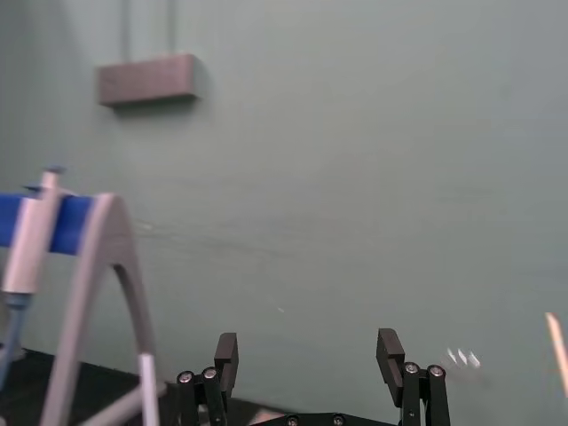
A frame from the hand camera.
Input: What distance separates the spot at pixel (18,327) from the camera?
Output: approx. 37.6 cm
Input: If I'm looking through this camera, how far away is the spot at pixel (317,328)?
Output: approx. 70.9 cm
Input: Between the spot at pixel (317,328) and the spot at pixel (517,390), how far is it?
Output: approx. 36.0 cm
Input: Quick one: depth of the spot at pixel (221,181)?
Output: approx. 76.5 cm
